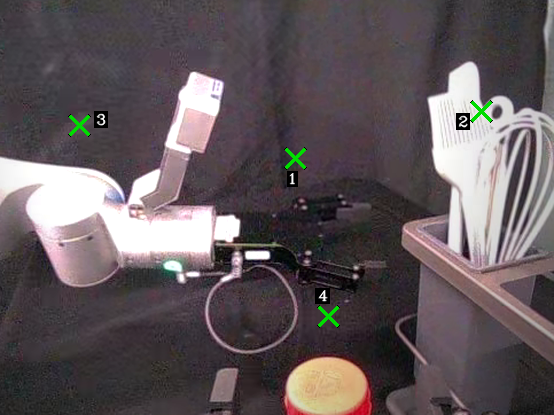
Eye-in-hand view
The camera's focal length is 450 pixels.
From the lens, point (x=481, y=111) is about 26.0 cm away.
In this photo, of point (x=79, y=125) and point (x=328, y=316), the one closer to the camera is point (x=328, y=316).
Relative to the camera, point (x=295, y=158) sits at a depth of 84.9 cm.
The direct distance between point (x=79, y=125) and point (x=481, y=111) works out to 66.2 cm.
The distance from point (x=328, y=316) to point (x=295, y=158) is 42.7 cm.
